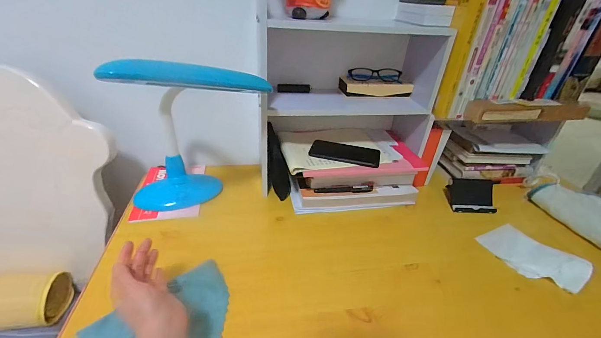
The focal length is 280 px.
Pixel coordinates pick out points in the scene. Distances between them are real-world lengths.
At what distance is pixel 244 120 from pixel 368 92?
33.4 cm

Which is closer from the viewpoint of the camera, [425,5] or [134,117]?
[425,5]

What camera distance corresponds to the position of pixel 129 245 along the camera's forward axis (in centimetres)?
38.0

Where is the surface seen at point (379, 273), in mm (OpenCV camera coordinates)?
(146, 194, 526)

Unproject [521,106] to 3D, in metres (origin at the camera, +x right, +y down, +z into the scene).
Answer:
(0.476, -0.134, 0.612)

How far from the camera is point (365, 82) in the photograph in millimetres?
677

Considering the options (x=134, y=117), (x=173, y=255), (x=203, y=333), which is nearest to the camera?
(x=203, y=333)

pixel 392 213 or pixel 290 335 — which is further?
pixel 392 213

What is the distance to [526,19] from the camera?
57.8 centimetres

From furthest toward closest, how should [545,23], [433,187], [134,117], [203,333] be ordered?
[134,117], [433,187], [545,23], [203,333]

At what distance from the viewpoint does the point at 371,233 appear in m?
0.61

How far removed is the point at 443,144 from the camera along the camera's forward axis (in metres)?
0.71

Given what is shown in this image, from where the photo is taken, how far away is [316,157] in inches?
25.89

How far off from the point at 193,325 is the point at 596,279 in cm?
81.3

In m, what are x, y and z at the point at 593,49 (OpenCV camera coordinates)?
(0.645, -0.262, 0.624)

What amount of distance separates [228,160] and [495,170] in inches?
28.94

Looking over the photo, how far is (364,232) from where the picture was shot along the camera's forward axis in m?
0.61

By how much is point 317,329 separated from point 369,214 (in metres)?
0.30

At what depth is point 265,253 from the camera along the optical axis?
55.4 cm

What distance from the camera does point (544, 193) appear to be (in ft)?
2.30

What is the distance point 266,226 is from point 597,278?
28.28 inches

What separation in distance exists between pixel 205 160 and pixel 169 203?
7.06 inches
